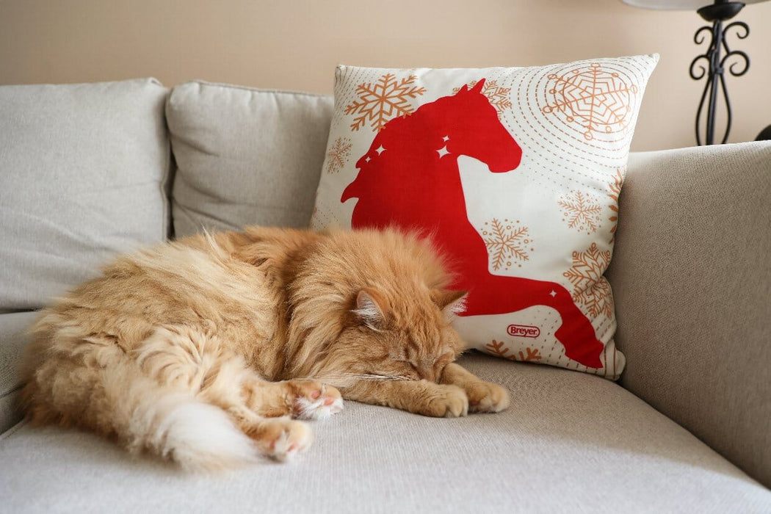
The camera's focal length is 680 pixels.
The estimated depth of the throw pillow at (496,189) from the camera is 91.3 cm.
The real-world width of the throw pillow at (496,189) is close to 37.3 cm.
Tip to tip, the throw pillow at (496,189) measures about 54.9 cm.
